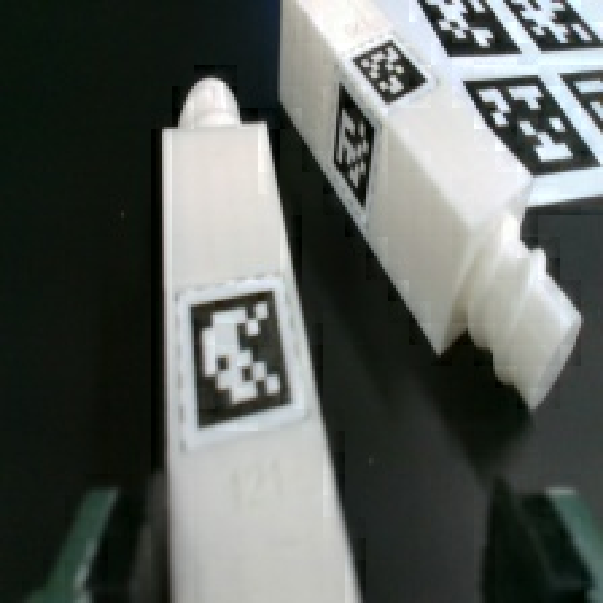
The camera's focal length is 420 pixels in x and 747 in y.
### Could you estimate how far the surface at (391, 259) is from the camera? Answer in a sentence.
The surface at (391, 259) sits about 5.9 inches away.

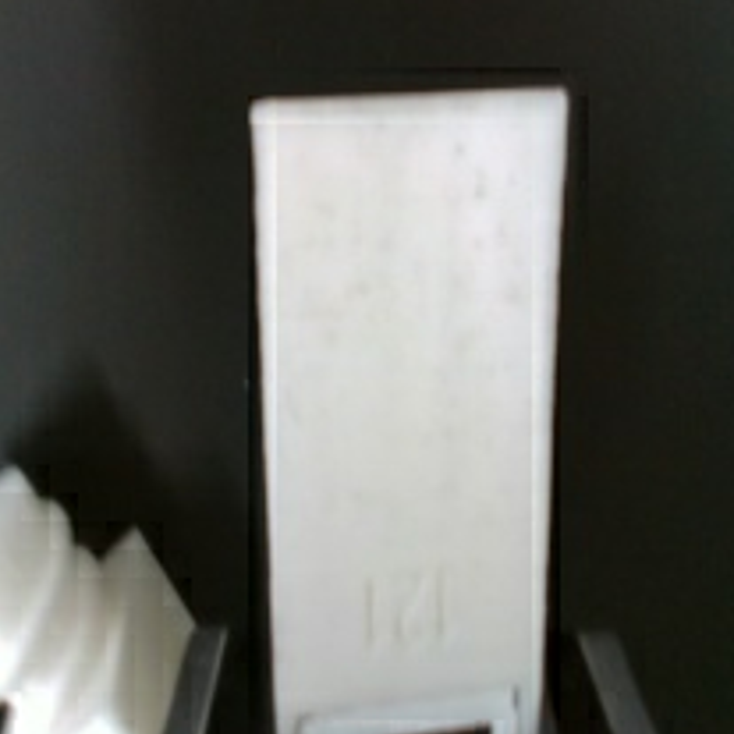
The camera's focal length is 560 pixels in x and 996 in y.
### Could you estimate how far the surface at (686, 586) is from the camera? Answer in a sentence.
The surface at (686, 586) sits about 6.9 inches away.

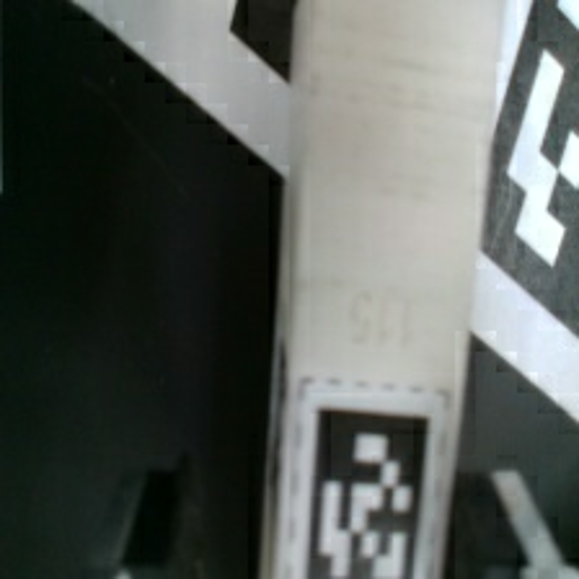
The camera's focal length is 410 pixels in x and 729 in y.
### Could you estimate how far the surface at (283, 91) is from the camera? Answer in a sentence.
The surface at (283, 91) sits about 3.6 inches away.

